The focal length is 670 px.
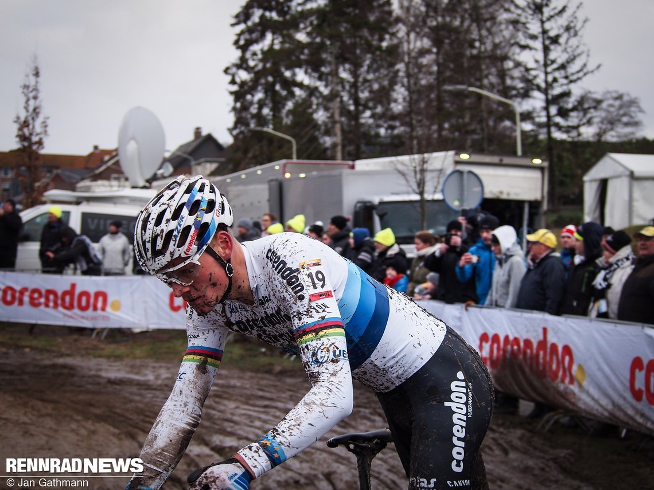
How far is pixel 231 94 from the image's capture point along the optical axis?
133ft

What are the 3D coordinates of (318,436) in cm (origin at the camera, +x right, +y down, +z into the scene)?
(-3, 66, 232)

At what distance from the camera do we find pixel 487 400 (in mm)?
3051

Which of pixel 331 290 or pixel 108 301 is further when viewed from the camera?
pixel 108 301

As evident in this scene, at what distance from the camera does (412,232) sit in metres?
16.0

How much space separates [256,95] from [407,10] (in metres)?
10.5

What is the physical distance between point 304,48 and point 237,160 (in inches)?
359

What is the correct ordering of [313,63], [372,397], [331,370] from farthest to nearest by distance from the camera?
[313,63] > [372,397] > [331,370]

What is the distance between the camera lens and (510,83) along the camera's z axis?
36.8 m

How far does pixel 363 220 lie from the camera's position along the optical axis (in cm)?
1609

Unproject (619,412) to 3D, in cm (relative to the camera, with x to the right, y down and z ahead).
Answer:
(290, 167, 665)

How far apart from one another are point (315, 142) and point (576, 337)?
32.4 m

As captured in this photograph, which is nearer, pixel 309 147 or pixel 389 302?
pixel 389 302

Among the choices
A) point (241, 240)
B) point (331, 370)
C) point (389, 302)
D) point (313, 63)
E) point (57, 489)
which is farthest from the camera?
point (313, 63)

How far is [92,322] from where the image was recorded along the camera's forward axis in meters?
13.4

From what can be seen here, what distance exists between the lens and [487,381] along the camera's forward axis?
3098mm

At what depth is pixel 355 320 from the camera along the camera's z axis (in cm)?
282

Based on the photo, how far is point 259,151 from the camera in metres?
39.8

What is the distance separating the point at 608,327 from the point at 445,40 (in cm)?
3076

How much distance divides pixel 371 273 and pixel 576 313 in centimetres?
344

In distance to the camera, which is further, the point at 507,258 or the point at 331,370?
the point at 507,258

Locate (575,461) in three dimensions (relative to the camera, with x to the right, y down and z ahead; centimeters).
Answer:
(234, 204, 633)

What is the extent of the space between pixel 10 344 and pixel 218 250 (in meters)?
11.4
